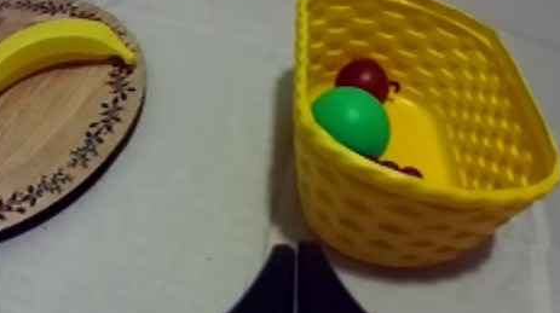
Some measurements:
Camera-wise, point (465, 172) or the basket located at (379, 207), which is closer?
The basket located at (379, 207), by the look of it.
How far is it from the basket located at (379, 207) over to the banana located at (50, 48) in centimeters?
Looks like 29.5 cm.
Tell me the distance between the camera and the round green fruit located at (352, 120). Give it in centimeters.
About 32.4 cm.
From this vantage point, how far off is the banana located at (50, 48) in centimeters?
Roughly 35.7 cm.
